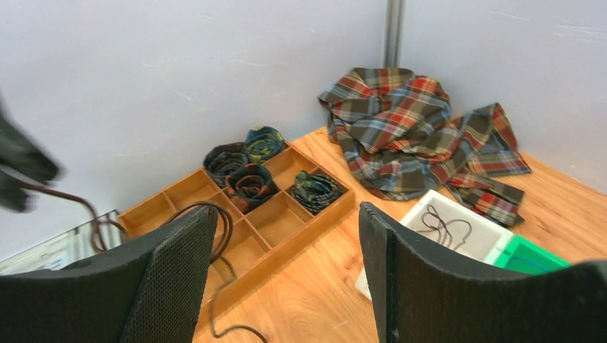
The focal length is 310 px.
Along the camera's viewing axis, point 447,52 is 649 mm out.
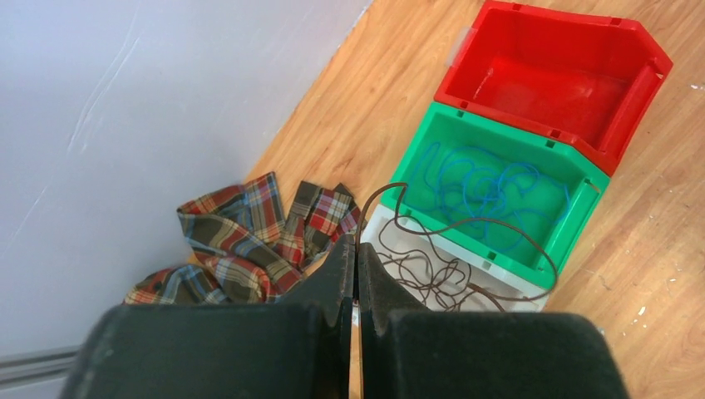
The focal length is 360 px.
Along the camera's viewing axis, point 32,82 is 322 mm out.
